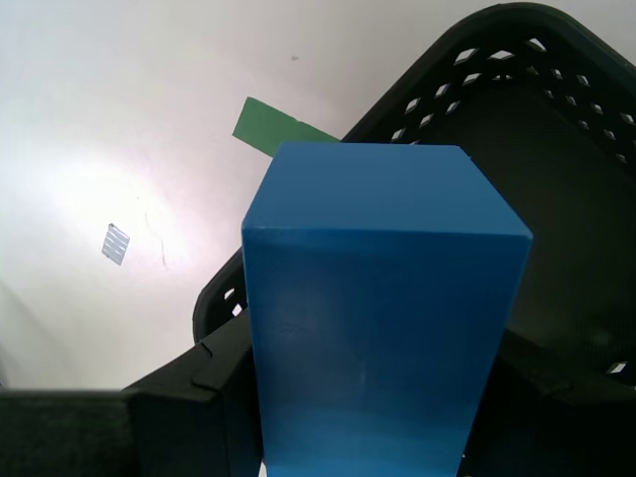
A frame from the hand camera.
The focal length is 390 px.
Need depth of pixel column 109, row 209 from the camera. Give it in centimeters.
27.9
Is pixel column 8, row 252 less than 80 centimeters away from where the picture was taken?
Yes
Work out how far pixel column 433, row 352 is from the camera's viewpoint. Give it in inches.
2.5
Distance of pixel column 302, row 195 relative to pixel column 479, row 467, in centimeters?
6.4
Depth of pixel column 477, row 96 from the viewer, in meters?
0.162
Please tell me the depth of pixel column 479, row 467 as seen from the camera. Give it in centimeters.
7.6
